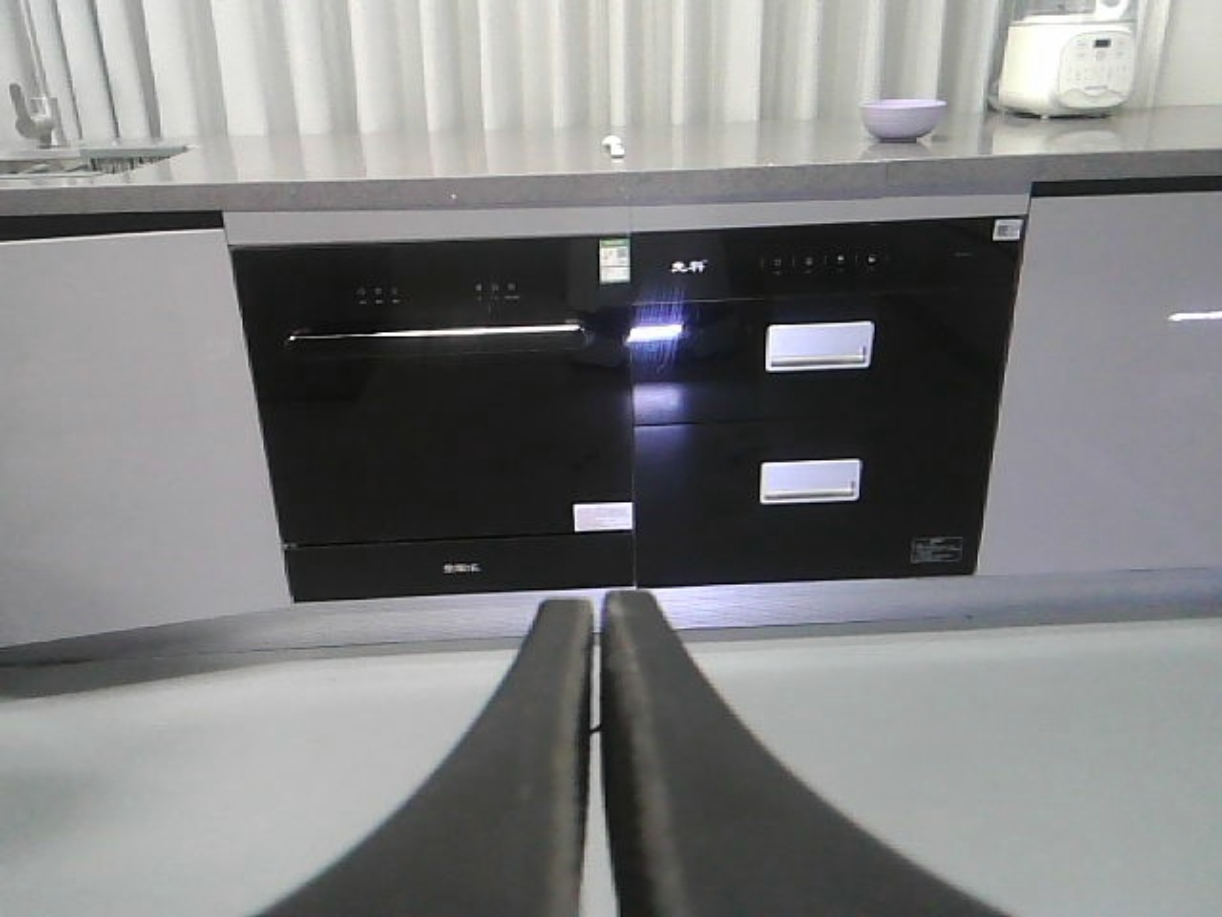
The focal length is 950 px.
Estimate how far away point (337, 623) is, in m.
1.618
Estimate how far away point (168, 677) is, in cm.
159.2
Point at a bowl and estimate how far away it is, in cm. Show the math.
Location: (902, 119)
Edge pixels: (864, 122), (942, 119)
Size in pixels = √((942 − 864)² + (122 − 119)²) = 78 px
Physical size ≈ 12.3 cm
Depth = focal length × physical size / size in pixels = 950 × 12.3 / 78 = 149.8 cm
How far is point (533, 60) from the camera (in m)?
1.872
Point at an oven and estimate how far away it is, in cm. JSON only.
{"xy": [440, 402], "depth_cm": 143.9}
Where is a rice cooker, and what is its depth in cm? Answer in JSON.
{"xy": [1070, 67], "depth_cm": 163.1}
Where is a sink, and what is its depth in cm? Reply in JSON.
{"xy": [79, 157], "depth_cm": 170.3}
